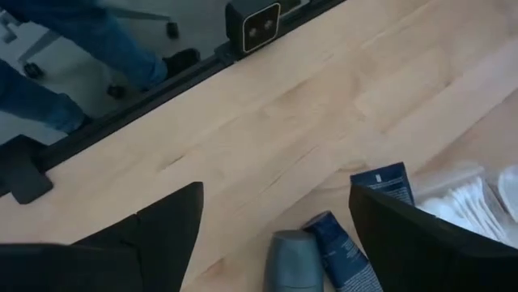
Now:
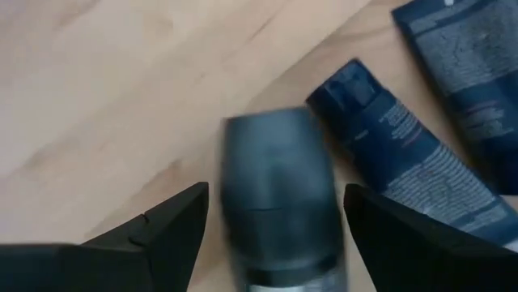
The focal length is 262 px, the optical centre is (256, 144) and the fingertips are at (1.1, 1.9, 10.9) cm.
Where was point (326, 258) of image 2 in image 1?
out of view
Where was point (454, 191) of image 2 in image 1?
[376, 289]
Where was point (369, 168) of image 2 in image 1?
[335, 272]
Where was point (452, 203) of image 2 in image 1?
out of view
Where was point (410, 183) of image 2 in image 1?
[355, 283]
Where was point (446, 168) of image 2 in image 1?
[371, 276]
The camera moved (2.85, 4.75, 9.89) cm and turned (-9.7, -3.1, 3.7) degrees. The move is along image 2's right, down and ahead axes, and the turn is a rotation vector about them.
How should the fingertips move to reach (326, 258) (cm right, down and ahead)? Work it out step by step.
Match in image 1: out of view, so can't triangulate
Depth: about 8.9 cm
Right of the camera = (x - centre x) * depth / focal length = (326 - 256) * 8.9 / 262 = 2.4 cm
Down from the camera = (y - centre y) * depth / focal length = (258 - 144) * 8.9 / 262 = 3.9 cm
From the fingertips = (right, down, depth) - fingertips = (2.4, 3.9, 8.9) - (1.1, 1.9, 10.9) = (1.3, 2.0, -2.0) cm
Between the fingers? maybe
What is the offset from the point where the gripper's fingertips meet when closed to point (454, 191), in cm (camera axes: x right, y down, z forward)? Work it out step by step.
Match in image 1: (376, 289)
Lens distortion: small
With the camera's turn undone = (376, 289) rotated by (9.7, 3.1, -3.7) degrees = (392, 231)
Shift in x = 392 - 454 = -62 px
Pixels from centre = 392 - 256 = 136 px
Depth = (focal length * move right - pixels from centre * move ahead) / shift = (262 * 2.85 - 136 * 9.89) / (-62) = (746.7 - 1345.04) / (-62) = -598.34 / (-62) = 9.7 cm
Right of the camera = (x - centre x) * depth / focal length = (454 - 256) * 9.7 / 262 = 7.3 cm
Down from the camera = (y - centre y) * depth / focal length = (191 - 144) * 9.7 / 262 = 1.7 cm
From the fingertips = (right, down, depth) - fingertips = (7.3, 1.7, 9.7) - (1.1, 1.9, 10.9) = (6.2, -0.2, -1.2) cm
Between the fingers? no
